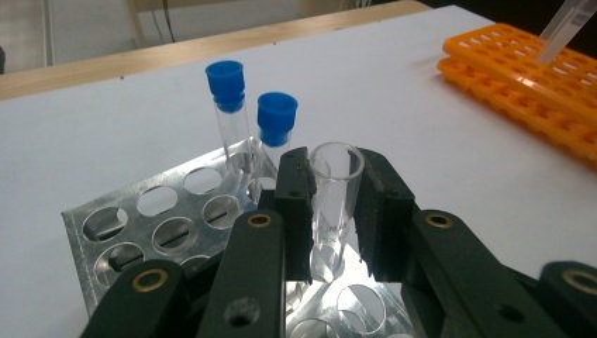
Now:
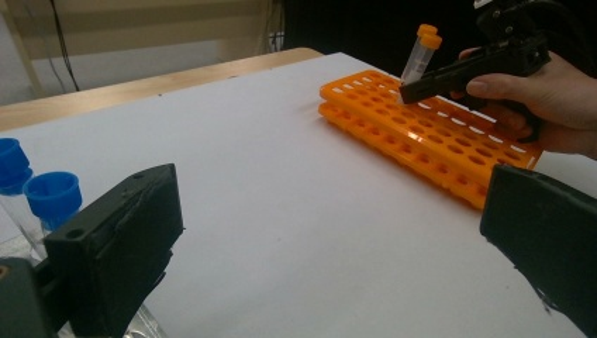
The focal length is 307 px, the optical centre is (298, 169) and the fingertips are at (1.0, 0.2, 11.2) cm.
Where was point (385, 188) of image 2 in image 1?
[513, 153]
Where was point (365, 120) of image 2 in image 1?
[495, 78]
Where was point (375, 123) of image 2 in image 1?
[509, 82]
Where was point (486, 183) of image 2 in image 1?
out of view
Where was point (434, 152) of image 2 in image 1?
[584, 118]
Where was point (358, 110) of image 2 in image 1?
[488, 67]
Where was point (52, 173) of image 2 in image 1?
[274, 94]
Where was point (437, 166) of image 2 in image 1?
[582, 135]
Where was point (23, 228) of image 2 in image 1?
[225, 143]
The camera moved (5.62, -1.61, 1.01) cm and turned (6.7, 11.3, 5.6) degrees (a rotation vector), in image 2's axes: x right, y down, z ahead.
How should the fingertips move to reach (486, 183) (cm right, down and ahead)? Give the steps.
Match in image 1: out of view, so can't triangulate
Depth by eye: about 28.8 cm
Right of the camera: about 17.8 cm
Down from the camera: about 1.4 cm
From the fingertips = (right, down, depth) - fingertips = (17.8, 1.4, 28.8) - (1.0, 0.2, 11.2) = (16.8, 1.2, 17.6) cm
Between the fingers? no
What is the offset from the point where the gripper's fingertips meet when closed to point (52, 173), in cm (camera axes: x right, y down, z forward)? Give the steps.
Match in image 1: (274, 94)
Lens distortion: small
With the camera's turn undone = (274, 94) rotated by (-6.7, -11.3, -5.6) degrees = (207, 135)
Disparity in x = 207 - 52 = 155 px
Pixels from centre = 207 - 298 = -91 px
Depth = (focal length * move right - pixels from centre * move ahead) / disparity = (307 * 5.62 - (-91) * 1.01) / 155 = (1725.34 - (-91.91)) / 155 = 1817.25 / 155 = 11.7 cm
Right of the camera = (x - centre x) * depth / focal length = (52 - 298) * 11.7 / 307 = -9.4 cm
Down from the camera = (y - centre y) * depth / focal length = (173 - 169) * 11.7 / 307 = 0.2 cm
From the fingertips = (right, down, depth) - fingertips = (-9.4, 0.2, 11.7) - (1.0, 0.2, 11.2) = (-10.4, 0.0, 0.5) cm
Between the fingers? no
